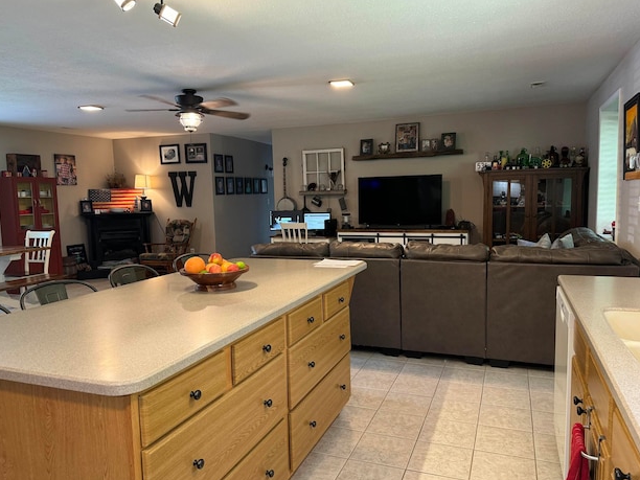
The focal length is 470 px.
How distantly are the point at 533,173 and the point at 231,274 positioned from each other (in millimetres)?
5106

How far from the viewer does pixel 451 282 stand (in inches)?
140

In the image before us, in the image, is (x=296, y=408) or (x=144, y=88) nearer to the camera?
(x=296, y=408)

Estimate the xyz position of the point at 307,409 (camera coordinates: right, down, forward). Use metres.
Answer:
(-0.06, 0.82, 2.26)

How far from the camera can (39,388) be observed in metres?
1.28

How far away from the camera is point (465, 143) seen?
6.84 meters

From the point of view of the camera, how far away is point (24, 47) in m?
3.41

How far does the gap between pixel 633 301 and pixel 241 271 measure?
167 centimetres

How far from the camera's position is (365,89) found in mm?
5001

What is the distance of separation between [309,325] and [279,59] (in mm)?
2462

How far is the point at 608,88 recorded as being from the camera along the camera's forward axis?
474 cm

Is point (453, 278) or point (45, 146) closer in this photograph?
point (453, 278)

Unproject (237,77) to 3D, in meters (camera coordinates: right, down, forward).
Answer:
(-0.76, -1.51, 4.36)

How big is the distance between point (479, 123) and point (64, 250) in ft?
22.4

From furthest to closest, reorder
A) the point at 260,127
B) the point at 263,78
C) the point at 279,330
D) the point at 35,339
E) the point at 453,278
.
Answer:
1. the point at 260,127
2. the point at 263,78
3. the point at 453,278
4. the point at 279,330
5. the point at 35,339

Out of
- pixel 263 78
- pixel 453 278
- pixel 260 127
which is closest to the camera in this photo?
pixel 453 278

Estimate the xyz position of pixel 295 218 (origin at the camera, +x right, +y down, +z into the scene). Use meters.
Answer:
(-0.41, -0.36, 7.76)

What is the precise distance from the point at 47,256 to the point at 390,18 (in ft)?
15.2

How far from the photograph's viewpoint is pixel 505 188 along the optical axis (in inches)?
244

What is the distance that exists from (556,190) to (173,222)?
6.02m

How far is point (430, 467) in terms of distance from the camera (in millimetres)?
2317

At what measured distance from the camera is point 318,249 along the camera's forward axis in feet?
12.7
